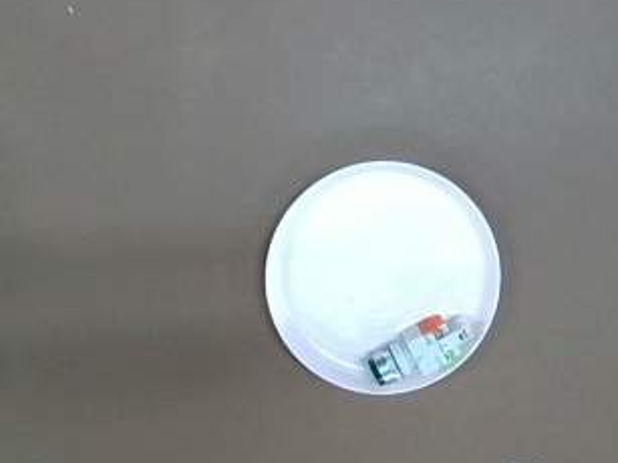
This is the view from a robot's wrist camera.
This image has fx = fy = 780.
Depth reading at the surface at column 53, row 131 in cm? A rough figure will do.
About 62 cm.

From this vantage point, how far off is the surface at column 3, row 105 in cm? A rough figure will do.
About 62 cm.

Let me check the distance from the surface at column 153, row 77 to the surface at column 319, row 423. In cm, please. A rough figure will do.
About 31 cm.

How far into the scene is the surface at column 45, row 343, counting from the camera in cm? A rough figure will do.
About 64 cm.

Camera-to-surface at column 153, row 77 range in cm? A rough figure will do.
About 61 cm.

